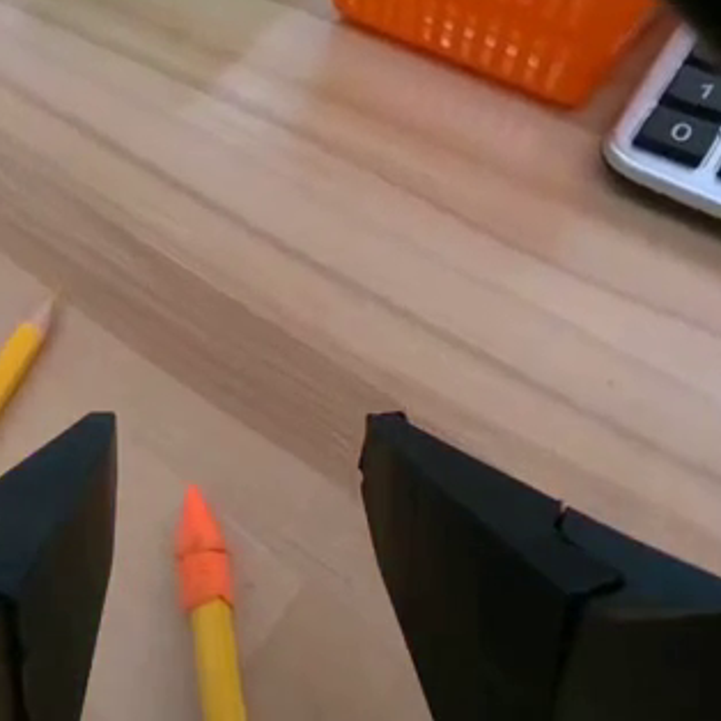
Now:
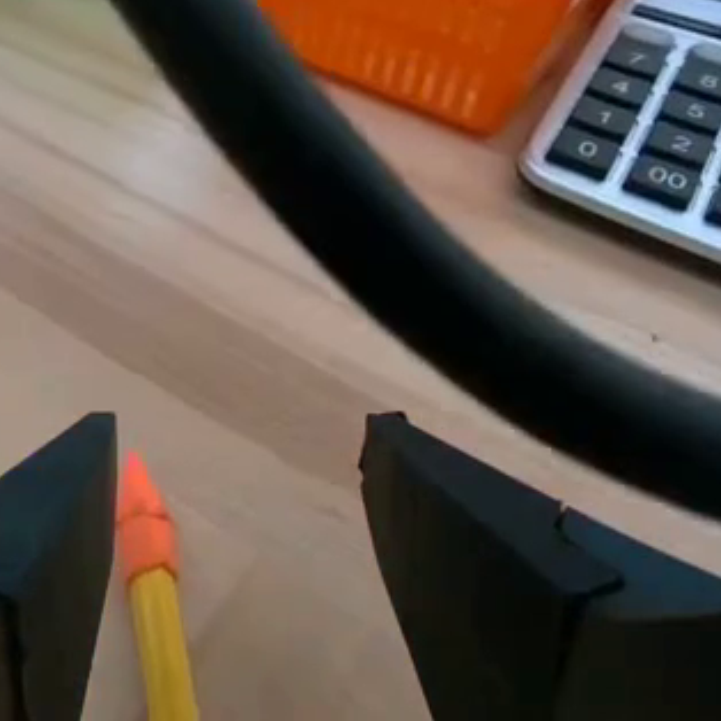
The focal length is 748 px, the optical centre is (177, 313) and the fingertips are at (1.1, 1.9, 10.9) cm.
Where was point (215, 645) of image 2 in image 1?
[266, 667]
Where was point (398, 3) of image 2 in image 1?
out of view
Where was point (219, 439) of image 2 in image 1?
[274, 464]
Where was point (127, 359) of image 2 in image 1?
[189, 380]
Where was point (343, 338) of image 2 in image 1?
[398, 351]
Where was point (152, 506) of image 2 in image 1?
[210, 540]
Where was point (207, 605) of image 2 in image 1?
[261, 630]
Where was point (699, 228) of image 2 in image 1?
out of view
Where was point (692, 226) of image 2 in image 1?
out of view
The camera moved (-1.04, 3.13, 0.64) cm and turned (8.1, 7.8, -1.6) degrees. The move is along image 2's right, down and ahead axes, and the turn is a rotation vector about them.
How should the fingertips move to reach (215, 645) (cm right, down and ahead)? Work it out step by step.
Same point in image 1: (266, 667)
Lens distortion: small
Corrected for the turn = (266, 667) rotated by (-8.1, -7.8, 1.6) degrees = (154, 805)
Shift in y = 805 - 645 = 160 px
Pixels from centre = 805 - 313 = 492 px
Depth = (focal length * move down - pixels from centre * move ahead) / shift = (748 * 3.13 - 492 * 0.64) / 160 = (2341.24 - 314.88) / 160 = 2026.36 / 160 = 12.7 cm
Right of the camera = (x - centre x) * depth / focal length = (215 - 177) * 12.7 / 748 = 0.6 cm
Down from the camera = (y - centre y) * depth / focal length = (645 - 313) * 12.7 / 748 = 5.6 cm
Offset = (right, down, depth) - fingertips = (0.6, 5.6, 12.7) - (1.1, 1.9, 10.9) = (-0.5, 3.7, 1.8) cm
Between the fingers? no
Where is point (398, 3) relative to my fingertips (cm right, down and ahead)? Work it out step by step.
Same point in image 1: out of view, so can't triangulate
Estimated depth ≈ 22.5 cm
Right of the camera = (x - centre x) * depth / focal length = (398 - 177) * 22.5 / 748 = 6.6 cm
Down from the camera = (y - centre y) * depth / focal length = (3 - 313) * 22.5 / 748 = -9.3 cm
Offset = (right, down, depth) - fingertips = (6.6, -9.3, 22.5) - (1.1, 1.9, 10.9) = (5.5, -11.2, 11.6) cm
Between the fingers? no
